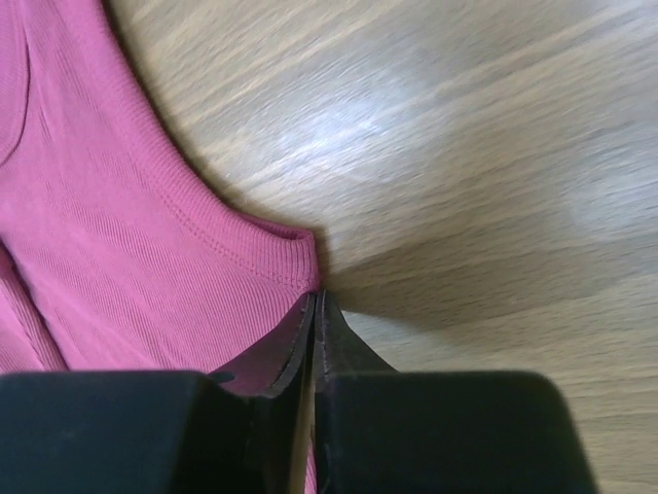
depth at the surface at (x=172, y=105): 5.8 inches
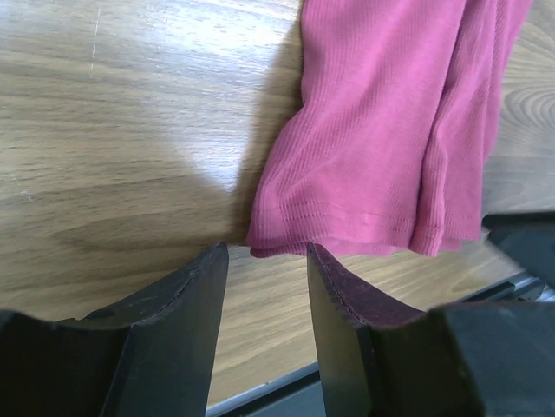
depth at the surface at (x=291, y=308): 7.7 inches
